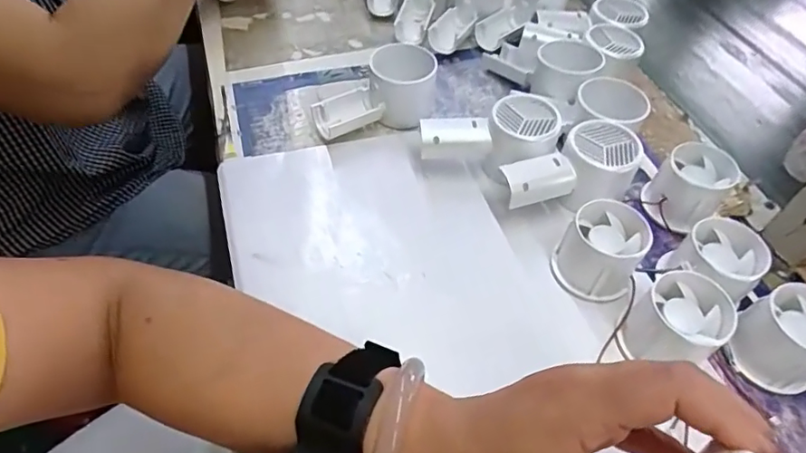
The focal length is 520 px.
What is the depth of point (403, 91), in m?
0.445
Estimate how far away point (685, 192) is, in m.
0.393
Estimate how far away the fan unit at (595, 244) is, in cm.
37.1
